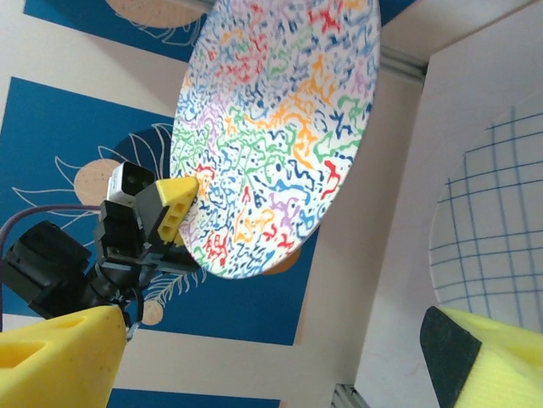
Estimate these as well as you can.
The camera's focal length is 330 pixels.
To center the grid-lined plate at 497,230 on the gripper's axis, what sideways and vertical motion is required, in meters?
Right by 0.161 m, down by 0.052 m
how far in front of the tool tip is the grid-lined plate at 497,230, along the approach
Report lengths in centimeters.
13.6 cm
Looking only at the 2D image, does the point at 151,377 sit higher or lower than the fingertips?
Lower
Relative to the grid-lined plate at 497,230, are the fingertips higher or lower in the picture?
Lower
